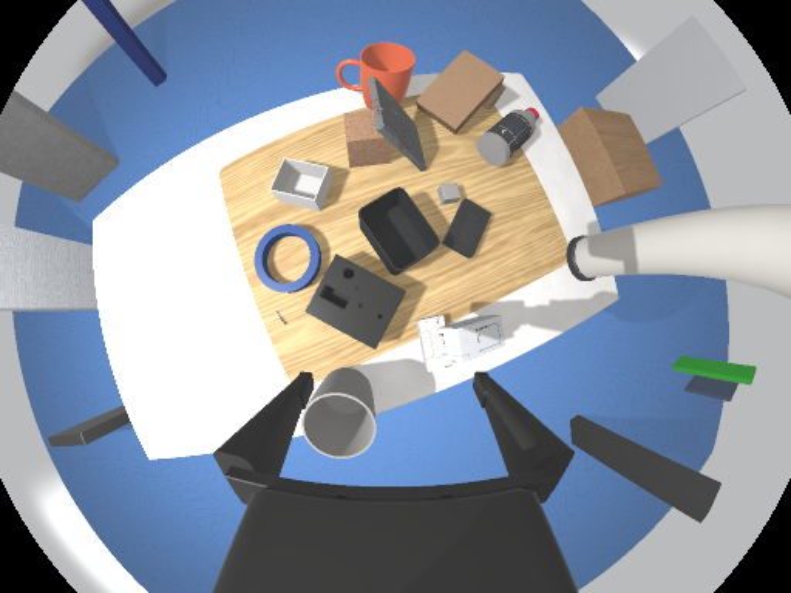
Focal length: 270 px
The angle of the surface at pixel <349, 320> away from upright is 90 degrees.
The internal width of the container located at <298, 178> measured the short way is 5.3cm.
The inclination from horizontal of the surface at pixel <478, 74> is 27 degrees.
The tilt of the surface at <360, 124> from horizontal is 0 degrees.
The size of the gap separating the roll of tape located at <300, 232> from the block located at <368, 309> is 2.0cm.
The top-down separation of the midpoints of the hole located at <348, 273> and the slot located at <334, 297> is 3.6cm.
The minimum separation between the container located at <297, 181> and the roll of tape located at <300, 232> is 3.6cm.
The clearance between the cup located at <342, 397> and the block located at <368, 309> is 4.7cm.
